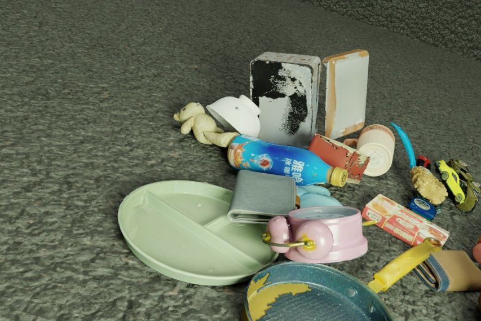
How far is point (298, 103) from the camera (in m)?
0.998
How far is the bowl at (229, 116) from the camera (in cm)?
100.0
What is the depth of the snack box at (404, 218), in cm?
95.0
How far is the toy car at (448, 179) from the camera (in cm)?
107.2
